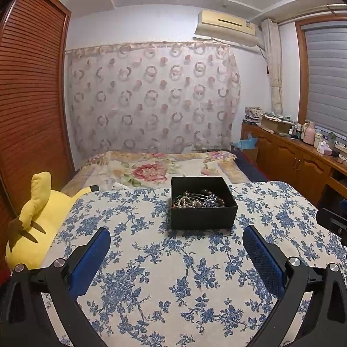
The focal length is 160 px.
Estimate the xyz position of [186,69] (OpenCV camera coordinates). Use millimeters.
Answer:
(157, -1361, 1825)

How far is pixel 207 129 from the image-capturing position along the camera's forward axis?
219.8 cm

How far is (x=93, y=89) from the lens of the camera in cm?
174.5

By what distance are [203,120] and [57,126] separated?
69.79 inches

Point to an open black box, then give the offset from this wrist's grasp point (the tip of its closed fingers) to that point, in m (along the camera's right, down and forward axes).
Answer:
[204,220], offset (0.057, 0.050, 0.177)

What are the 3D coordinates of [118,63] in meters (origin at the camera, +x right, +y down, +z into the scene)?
(-0.698, -1.406, 1.659)

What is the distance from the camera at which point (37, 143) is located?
72.2 cm

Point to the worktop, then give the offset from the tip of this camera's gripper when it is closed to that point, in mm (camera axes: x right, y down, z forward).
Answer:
(177, 280), offset (3, 123, 85)

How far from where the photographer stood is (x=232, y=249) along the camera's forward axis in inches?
10.48

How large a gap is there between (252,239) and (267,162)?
1.968 metres

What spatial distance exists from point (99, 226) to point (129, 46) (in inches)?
86.07

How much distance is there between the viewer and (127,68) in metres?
1.716

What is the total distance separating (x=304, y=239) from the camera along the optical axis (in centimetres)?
25.6

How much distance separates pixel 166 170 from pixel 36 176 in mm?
931

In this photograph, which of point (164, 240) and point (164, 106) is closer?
point (164, 240)

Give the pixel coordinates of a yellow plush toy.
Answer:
(36, 221)

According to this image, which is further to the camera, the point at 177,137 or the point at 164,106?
the point at 177,137

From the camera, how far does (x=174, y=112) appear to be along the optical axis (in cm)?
205.4

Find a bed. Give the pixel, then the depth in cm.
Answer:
(156,168), 128.5 cm

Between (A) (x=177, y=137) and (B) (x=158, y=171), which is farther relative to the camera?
(A) (x=177, y=137)

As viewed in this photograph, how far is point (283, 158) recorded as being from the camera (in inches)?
57.29
